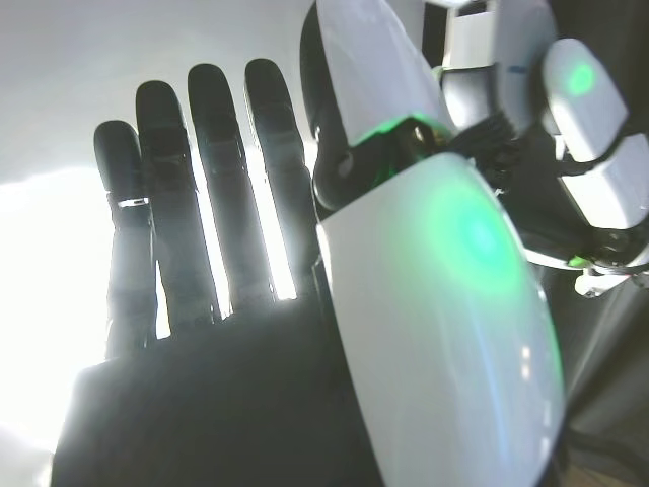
How far does the spot at pixel (x=85, y=67) lie from the point of view of this shot?
[a] 389 mm [b] 269 mm
b

From the spot at pixel (x=0, y=266), how far is the spot at pixel (x=74, y=73)?
[a] 127 mm [b] 191 mm
b

What is the true 3D distance from the spot at pixel (x=133, y=58) to the spot at pixel (x=50, y=65)?
[a] 131 mm [b] 67 mm
b

what depth is the spot at pixel (x=0, y=266) at
[a] 137 mm [b] 31 mm [c] 65 mm [d] 286 mm
d

Please compute the straight-line distance between the spot at pixel (x=85, y=67) and the spot at pixel (x=122, y=26).
[a] 90 mm [b] 295 mm [c] 163 mm [d] 49 mm
d

